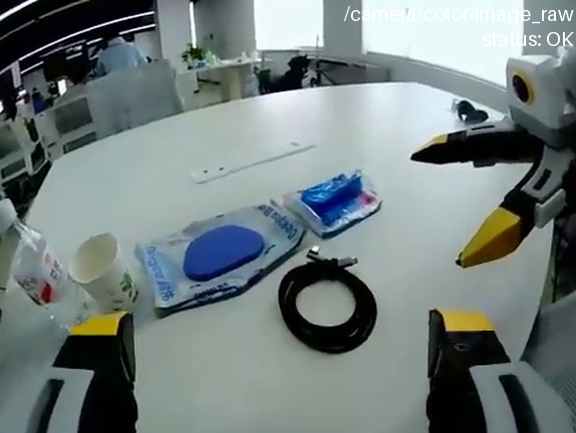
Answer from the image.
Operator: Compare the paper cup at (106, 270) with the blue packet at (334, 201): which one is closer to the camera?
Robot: paper cup
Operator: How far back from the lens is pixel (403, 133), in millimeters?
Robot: 694
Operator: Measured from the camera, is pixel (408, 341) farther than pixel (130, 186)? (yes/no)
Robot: no
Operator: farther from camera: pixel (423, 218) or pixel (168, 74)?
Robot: pixel (168, 74)
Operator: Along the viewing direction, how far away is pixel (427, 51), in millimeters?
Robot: 1852
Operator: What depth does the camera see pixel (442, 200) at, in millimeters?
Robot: 427
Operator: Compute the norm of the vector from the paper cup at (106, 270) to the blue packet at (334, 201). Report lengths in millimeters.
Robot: 321
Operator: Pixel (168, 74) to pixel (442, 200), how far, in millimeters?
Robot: 1233
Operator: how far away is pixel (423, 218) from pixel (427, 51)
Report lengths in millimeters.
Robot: 2410
